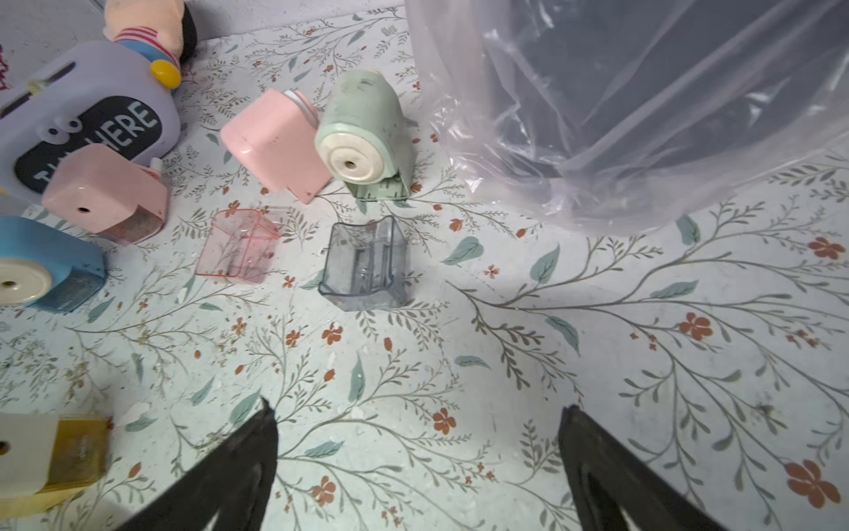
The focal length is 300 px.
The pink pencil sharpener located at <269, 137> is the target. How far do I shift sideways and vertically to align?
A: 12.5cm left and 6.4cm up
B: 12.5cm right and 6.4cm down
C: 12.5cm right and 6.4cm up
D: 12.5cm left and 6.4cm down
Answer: A
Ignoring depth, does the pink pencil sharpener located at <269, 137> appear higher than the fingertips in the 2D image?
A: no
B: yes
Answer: B
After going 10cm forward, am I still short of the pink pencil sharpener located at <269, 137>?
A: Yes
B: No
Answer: A
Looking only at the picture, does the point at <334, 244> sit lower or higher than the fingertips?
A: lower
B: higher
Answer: B
